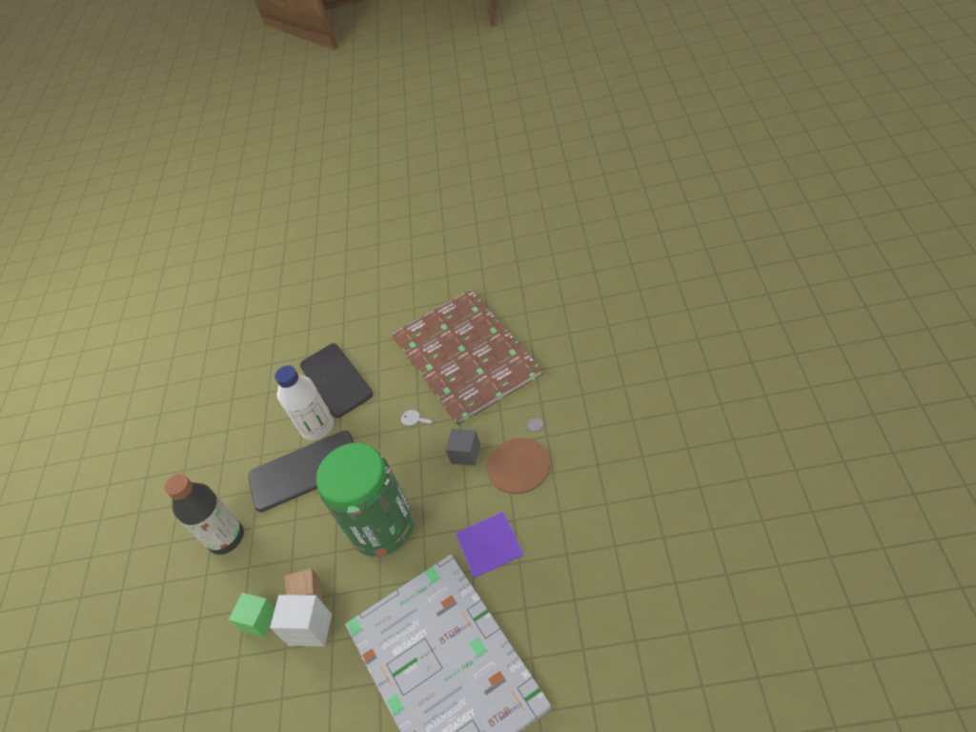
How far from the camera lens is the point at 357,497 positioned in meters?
0.936

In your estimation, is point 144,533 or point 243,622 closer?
point 243,622

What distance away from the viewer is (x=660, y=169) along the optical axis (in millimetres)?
1424

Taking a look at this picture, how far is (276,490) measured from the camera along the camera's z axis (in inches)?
44.47

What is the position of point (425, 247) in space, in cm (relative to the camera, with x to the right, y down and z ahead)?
(-10.9, -20.8, 141.1)

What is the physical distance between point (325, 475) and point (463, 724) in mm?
321

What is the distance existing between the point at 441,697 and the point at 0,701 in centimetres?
57.6

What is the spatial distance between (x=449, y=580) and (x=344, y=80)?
4.173ft

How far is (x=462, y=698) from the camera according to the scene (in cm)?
89.6

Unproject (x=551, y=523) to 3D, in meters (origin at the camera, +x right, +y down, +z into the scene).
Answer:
(0.081, 0.200, 1.025)

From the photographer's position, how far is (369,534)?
99.0cm

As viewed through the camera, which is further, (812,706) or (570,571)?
(570,571)

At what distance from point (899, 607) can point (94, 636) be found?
38.50 inches

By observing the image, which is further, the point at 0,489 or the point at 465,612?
the point at 0,489

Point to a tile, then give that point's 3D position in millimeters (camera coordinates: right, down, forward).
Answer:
[489,544], at (2, 226, 1020)

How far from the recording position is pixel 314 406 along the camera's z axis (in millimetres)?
1140

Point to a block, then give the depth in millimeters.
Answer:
[301,620], 942 millimeters

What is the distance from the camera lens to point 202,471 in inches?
46.76

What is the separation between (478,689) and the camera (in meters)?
0.898
